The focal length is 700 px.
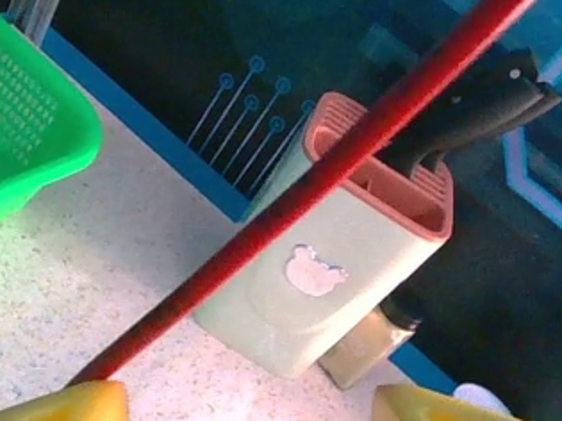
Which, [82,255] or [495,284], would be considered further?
[495,284]

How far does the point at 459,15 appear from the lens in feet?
2.030

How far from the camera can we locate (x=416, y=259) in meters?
0.523

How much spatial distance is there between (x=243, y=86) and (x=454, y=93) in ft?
0.873

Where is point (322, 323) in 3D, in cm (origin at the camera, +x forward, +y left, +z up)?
(57.3, -3.3, -9.1)

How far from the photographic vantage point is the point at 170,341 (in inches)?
22.83

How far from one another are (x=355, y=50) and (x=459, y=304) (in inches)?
10.91

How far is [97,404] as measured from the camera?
8.2 cm

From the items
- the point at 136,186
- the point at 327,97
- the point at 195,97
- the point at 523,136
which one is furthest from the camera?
the point at 195,97

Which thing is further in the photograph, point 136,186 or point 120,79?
point 120,79

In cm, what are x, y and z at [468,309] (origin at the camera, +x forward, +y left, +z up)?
(72.4, -18.9, -9.9)

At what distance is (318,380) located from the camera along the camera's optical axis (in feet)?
2.097

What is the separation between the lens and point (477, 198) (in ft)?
2.222

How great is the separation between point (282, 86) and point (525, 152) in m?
0.246

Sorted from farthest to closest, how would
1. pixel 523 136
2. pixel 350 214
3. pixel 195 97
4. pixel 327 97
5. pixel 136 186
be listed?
pixel 195 97, pixel 136 186, pixel 523 136, pixel 327 97, pixel 350 214

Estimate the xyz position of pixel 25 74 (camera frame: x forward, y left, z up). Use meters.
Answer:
(0.582, 0.221, 0.118)

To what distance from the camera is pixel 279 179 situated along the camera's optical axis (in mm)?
531

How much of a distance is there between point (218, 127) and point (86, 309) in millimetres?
293

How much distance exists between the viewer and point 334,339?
594mm

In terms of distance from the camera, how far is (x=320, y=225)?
20.40 inches

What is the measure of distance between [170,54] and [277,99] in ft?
0.456

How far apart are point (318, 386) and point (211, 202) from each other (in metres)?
0.222

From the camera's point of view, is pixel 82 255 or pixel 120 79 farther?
pixel 120 79
